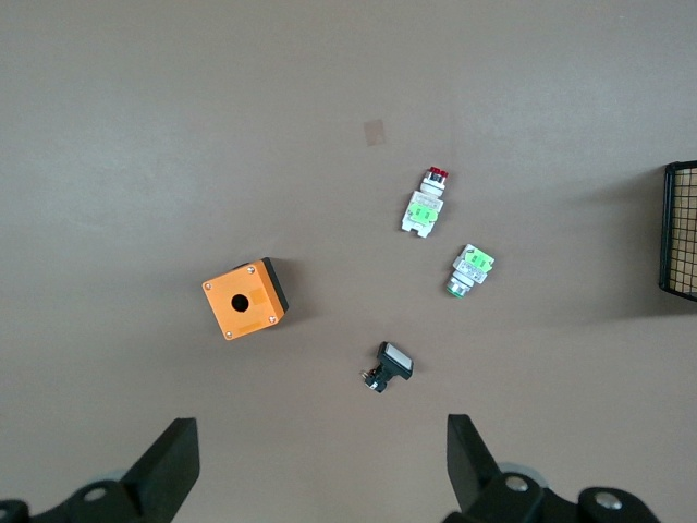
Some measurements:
**Question:** distance from camera to point (539, 208)? (Unit: millimetres) Digits only.
**Answer:** 524

**Question:** Along the viewing direction, how far away is point (646, 31)? (Unit: millimetres) Digits only.
**Answer:** 483

**Question:** Camera-to-point (7, 248) range? (Unit: millimetres) Digits only.
**Answer:** 578

**Question:** I want to know how far point (579, 49) is from the camera. (Unit: millimetres) Digits only.
**Answer:** 491

**Question:** Give me the depth of point (642, 28). (Unit: millimetres) Digits only.
**Answer:** 483

**Question:** How far into the scene is point (21, 146), counting from the camera? (Unit: millimetres) Digits only.
**Answer:** 551

**Question:** Quick sanity check: point (104, 368) more than 1000 mm out from the camera?
**Answer:** no

**Question:** Measure point (646, 31) to point (7, 248), straight line. (Unit: millimetres) Digits only.
**Answer:** 857

